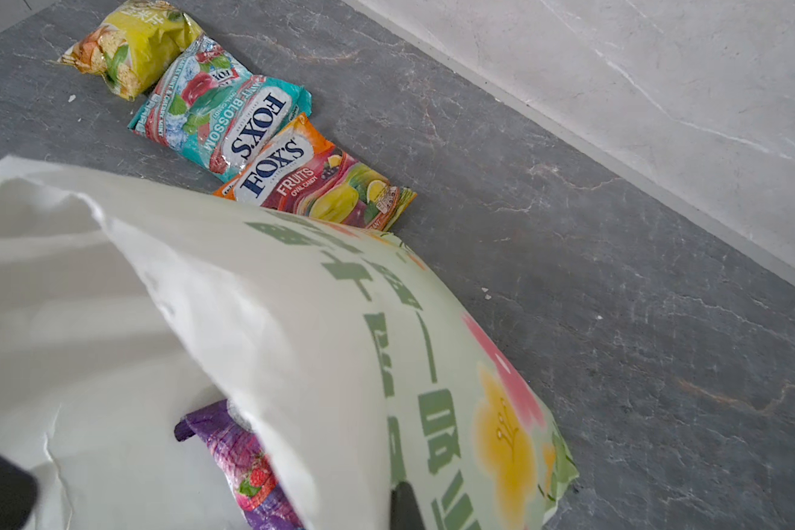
What would you say the width of the yellow packet seen at (144, 32) is?
About 102mm.

How far back from the lens is the yellow packet seen at (144, 32)?
It's roughly 418mm from the lens.

